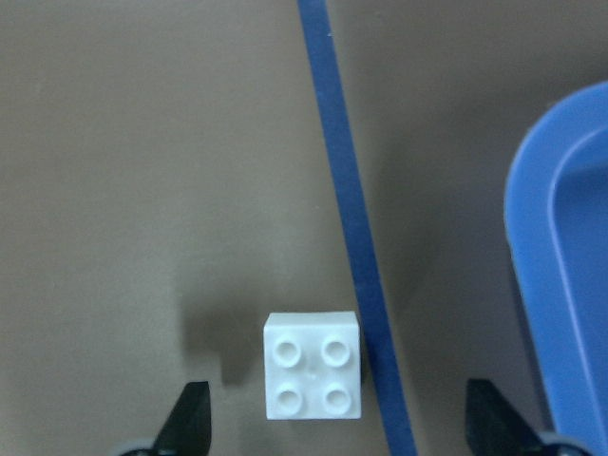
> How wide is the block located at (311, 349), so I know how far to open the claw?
Around 0.03 metres, I'd say.
